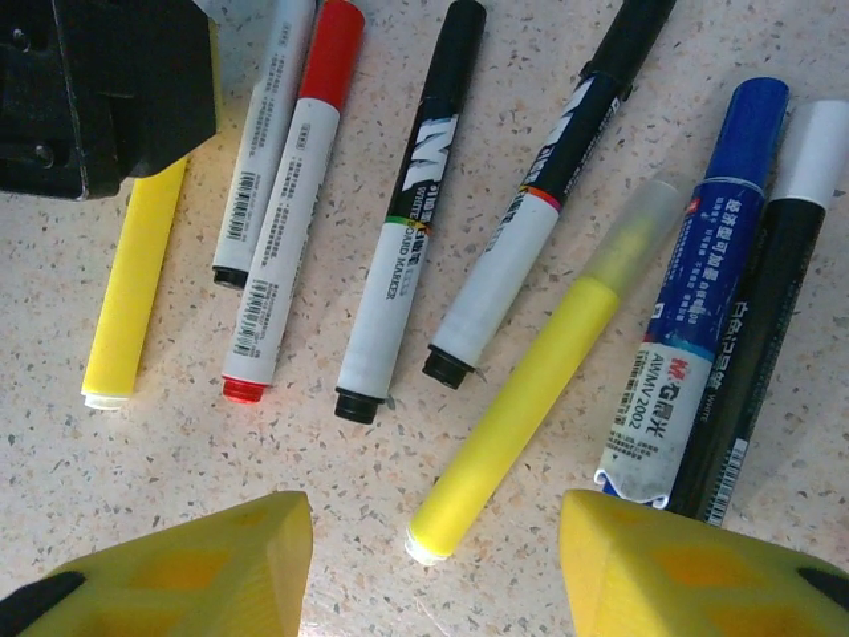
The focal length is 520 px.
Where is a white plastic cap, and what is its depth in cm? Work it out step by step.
Position in the image: (811, 153)
Endpoints: (804, 200), (826, 99)
Span in pixels = sqrt((826 - 804)**2 + (200 - 99)**2) = 103 px
Physical span ~ 3.0 cm
Depth = focal length * physical span / span in pixels = 520 * 3.0 / 103 = 15.1 cm
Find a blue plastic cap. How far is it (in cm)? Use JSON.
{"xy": [751, 128], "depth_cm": 14.8}
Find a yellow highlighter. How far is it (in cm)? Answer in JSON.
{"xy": [519, 413], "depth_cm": 15.4}
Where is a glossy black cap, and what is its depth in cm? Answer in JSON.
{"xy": [460, 41], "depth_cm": 17.4}
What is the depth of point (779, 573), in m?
0.061
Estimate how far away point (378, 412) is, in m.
0.175
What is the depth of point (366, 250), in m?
0.184
